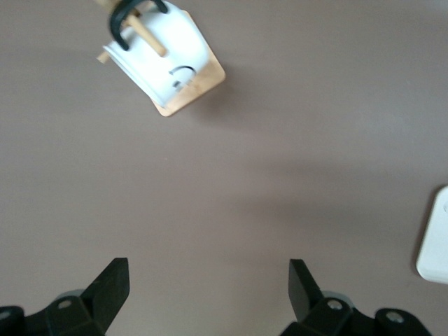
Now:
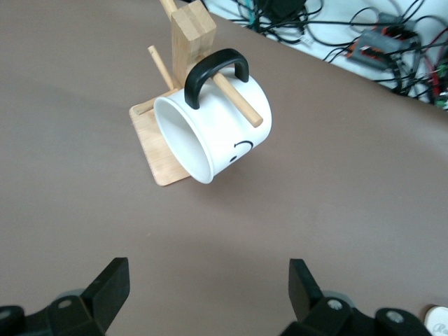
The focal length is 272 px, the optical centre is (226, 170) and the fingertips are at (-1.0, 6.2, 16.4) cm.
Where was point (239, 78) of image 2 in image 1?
[160, 11]
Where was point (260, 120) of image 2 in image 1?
[163, 50]
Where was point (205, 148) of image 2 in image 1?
[143, 83]
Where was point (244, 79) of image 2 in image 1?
[164, 11]
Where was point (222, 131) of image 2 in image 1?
[152, 64]
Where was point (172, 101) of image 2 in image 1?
[109, 47]
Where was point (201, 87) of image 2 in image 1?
[121, 30]
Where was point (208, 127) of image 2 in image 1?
[140, 63]
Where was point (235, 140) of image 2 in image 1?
[168, 69]
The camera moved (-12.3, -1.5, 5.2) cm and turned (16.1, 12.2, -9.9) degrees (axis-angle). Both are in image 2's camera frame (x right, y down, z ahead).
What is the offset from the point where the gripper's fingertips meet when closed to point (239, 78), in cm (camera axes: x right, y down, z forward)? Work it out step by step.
Same point in image 1: (160, 11)
Lens distortion: small
Without the rotation = (160, 11) rotated by (-16.1, -12.2, 9.9) degrees = (128, 82)
Shift in x = 128 - 239 = -111 px
Pixels from centre = 128 - 226 = -98 px
Depth = (focal length * move right - pixels from centre * move ahead) / shift = (272 * (-12.3) - (-98) * 5.2) / (-111) = (-3345.6 - (-509.6)) / (-111) = -2836 / (-111) = 25.5 cm
Right of the camera = (x - centre x) * depth / focal length = (239 - 226) * 25.5 / 272 = 1.2 cm
Down from the camera = (y - centre y) * depth / focal length = (78 - 170) * 25.5 / 272 = -8.6 cm
Offset = (right, down, depth) - fingertips = (1.2, -8.6, 25.5) - (-1.0, 6.2, 16.4) = (2.2, -14.8, 9.1) cm
Between the fingers? no
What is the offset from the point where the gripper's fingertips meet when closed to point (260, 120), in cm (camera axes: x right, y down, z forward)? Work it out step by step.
Same point in image 1: (163, 50)
Lens distortion: small
Without the rotation = (163, 50) rotated by (-16.1, -12.2, 9.9) degrees = (122, 115)
Shift in x = 122 - 260 = -138 px
Pixels from centre = 122 - 226 = -104 px
Depth = (focal length * move right - pixels from centre * move ahead) / shift = (272 * (-12.3) - (-104) * 5.2) / (-138) = (-3345.6 - (-540.8)) / (-138) = -2804.8 / (-138) = 20.3 cm
Right of the camera = (x - centre x) * depth / focal length = (260 - 226) * 20.3 / 272 = 2.5 cm
Down from the camera = (y - centre y) * depth / focal length = (120 - 170) * 20.3 / 272 = -3.7 cm
Offset = (right, down, depth) - fingertips = (2.5, -3.7, 20.3) - (-1.0, 6.2, 16.4) = (3.5, -9.9, 3.9) cm
Between the fingers? no
